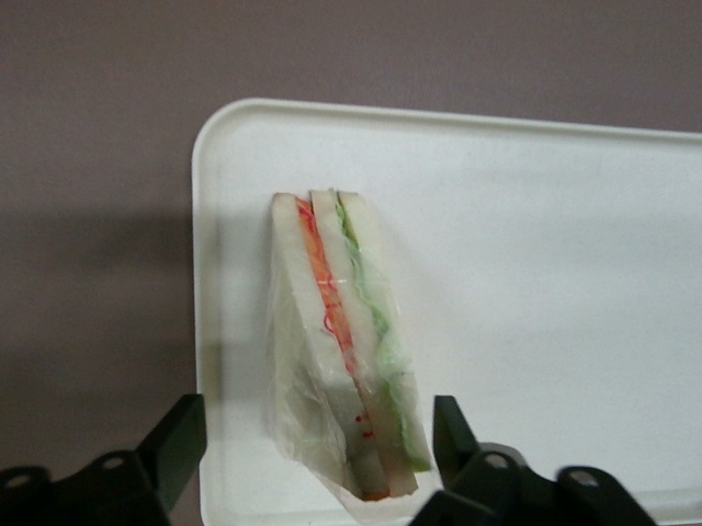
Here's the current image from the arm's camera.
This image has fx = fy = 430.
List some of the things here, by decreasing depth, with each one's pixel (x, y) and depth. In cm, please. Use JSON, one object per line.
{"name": "white plastic tray", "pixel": [546, 277], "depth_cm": 26.8}
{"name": "wrapped sandwich", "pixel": [346, 389], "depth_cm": 15.1}

